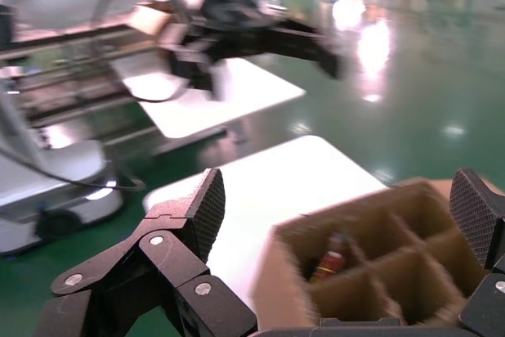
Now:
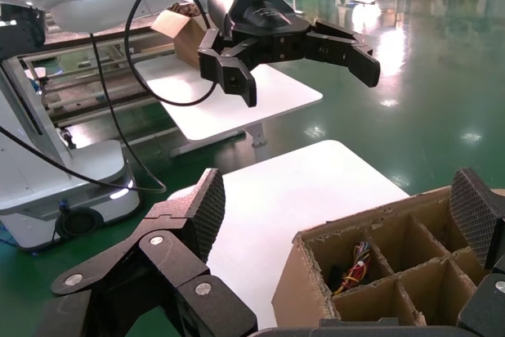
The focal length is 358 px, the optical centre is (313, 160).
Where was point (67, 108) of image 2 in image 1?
[42, 108]
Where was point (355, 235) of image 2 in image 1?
[330, 228]
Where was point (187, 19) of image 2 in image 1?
[167, 15]
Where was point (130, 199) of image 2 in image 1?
[111, 199]
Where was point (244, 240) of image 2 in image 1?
[225, 237]
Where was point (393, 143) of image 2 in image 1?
[376, 138]
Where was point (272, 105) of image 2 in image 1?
[252, 102]
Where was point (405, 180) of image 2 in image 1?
[388, 174]
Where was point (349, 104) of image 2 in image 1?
[332, 99]
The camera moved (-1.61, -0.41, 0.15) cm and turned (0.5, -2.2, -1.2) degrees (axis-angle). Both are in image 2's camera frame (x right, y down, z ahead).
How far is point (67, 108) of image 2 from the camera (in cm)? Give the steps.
Match in image 1: (42, 108)
Lens distortion: small
With the camera's turn undone = (42, 108) rotated by (-0.5, 2.2, 1.2) degrees = (64, 107)
Shift in x = 64 - 67 = -3 px, too small to triangulate
Estimated depth ≈ 214.4 cm
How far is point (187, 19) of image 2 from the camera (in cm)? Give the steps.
Match in image 1: (167, 15)
Lens distortion: small
With the camera's turn undone = (167, 15) rotated by (-0.5, 2.2, 1.2) degrees = (186, 18)
Shift in x = 186 - 187 = -1 px, too small to triangulate
Estimated depth ≈ 192.9 cm
